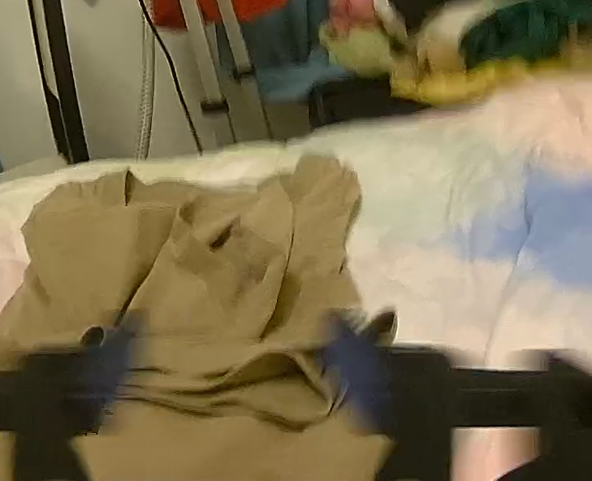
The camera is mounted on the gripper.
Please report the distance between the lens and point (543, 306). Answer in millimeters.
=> 334 mm
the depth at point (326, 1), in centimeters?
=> 144.7 cm
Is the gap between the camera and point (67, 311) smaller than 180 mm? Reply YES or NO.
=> NO
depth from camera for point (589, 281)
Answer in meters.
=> 0.340 m
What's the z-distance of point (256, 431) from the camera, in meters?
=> 0.283 m
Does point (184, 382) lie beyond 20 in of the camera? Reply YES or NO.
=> NO
